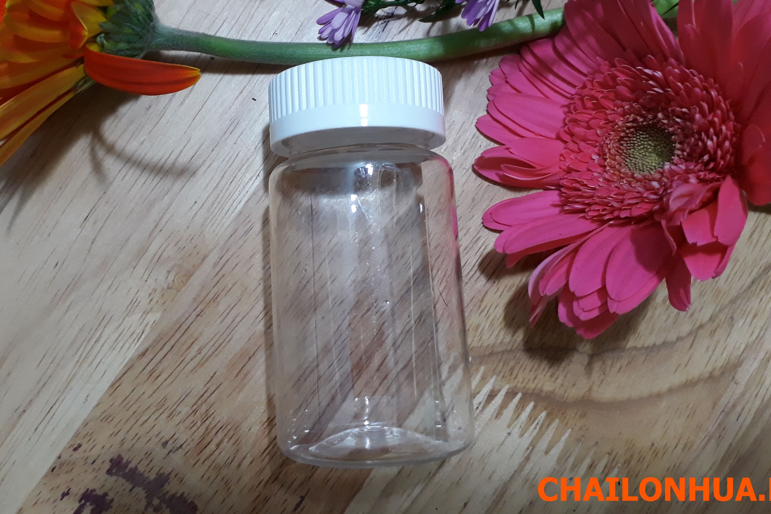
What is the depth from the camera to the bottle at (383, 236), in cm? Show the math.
Opposite edges: (343, 57), (375, 467)
Real span across the line of sight ≈ 10.3 cm
Span in pixels = sqrt((375 - 343)^2 + (467 - 57)^2) = 411 px
Focal length ≈ 770 px
Depth = focal length * real span / span in pixels = 770 * 10.3 / 411 = 19.3 cm
